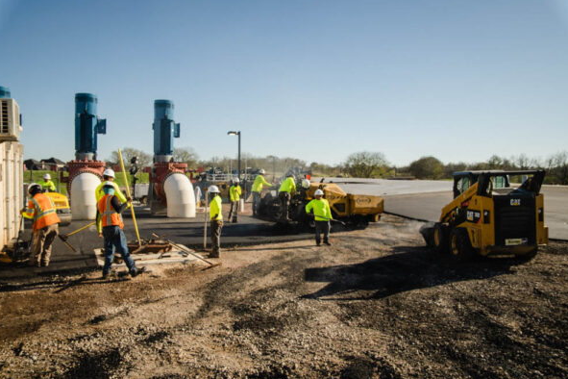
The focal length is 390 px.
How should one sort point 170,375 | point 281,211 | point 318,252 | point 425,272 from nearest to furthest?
point 170,375
point 425,272
point 318,252
point 281,211

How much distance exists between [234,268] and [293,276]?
51.9 inches

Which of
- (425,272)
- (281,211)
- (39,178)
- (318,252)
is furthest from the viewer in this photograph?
(39,178)

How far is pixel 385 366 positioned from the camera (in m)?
3.90

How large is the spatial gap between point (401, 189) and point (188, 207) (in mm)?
16216

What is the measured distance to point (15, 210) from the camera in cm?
1031

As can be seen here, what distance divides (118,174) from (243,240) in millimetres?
47710

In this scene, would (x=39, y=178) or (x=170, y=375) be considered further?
(x=39, y=178)

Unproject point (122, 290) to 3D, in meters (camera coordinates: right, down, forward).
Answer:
(-2.65, 1.65, 6.32)

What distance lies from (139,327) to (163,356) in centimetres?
90

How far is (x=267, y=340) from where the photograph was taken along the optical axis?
4.50 metres

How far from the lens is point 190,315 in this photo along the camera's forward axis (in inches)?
207

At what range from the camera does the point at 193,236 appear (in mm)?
11563

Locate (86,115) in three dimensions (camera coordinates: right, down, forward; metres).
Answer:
(-8.20, -3.05, 16.01)

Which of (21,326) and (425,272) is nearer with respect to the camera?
(21,326)

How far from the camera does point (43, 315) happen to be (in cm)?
519

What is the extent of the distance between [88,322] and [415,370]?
3.97 m

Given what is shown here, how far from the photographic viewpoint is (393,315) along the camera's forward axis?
17.6 ft

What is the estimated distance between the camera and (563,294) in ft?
20.5

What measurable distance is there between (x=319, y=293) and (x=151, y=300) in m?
2.61

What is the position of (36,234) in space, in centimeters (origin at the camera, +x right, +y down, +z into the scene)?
(-492, 89, 764)

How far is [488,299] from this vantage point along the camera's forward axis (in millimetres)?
6023

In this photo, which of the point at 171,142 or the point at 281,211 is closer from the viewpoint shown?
the point at 281,211
